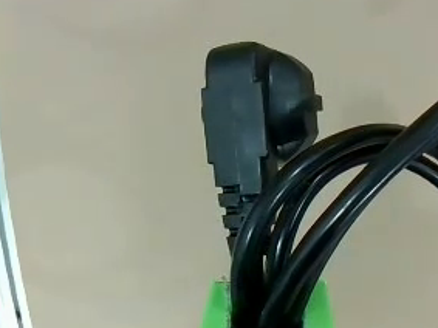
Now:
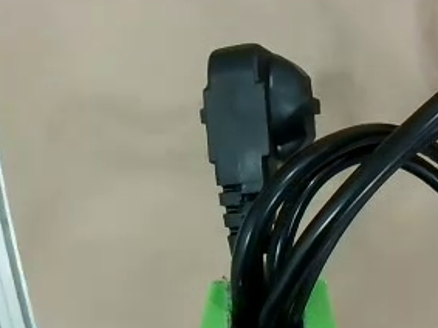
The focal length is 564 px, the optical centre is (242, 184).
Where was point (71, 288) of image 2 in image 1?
out of view
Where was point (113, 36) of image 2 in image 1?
out of view
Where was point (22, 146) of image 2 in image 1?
out of view
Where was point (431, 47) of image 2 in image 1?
out of view
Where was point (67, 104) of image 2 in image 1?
out of view
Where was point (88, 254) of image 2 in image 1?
out of view
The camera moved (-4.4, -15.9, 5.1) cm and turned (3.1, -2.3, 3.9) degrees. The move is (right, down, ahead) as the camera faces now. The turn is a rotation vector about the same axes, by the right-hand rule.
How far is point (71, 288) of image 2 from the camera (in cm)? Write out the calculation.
Match in image 1: out of view, so can't triangulate
Depth by eye ~ 28.1 cm
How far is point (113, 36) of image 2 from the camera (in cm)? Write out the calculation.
Match in image 1: out of view, so can't triangulate
Depth by eye ~ 25.1 cm
